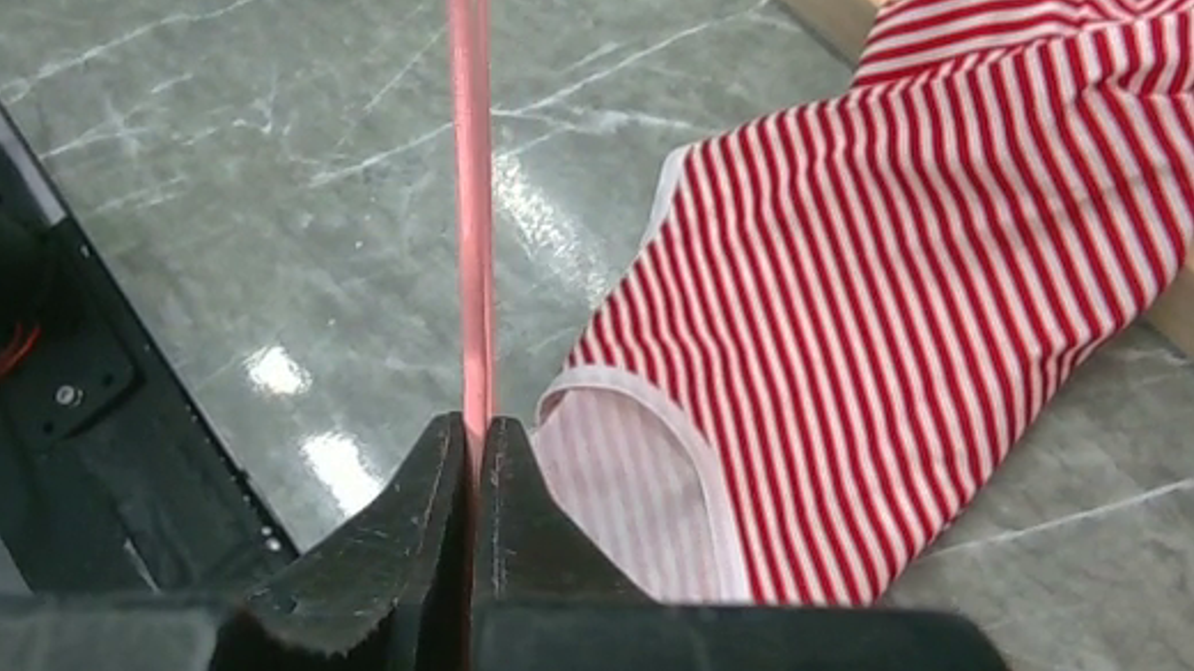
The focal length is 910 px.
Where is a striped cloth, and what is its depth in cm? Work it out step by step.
Pixel: (882, 270)
Edge pixels: (747, 126), (1062, 380)
Apparent size = sqrt((1062 - 747)^2 + (380 - 126)^2) = 405 px
True size: about 17.4 cm
Distance from the camera = focal length * true size / apparent size = 910 * 17.4 / 405 = 39.1 cm
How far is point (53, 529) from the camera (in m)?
0.464
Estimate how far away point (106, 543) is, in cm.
45.7
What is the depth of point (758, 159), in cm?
42.6
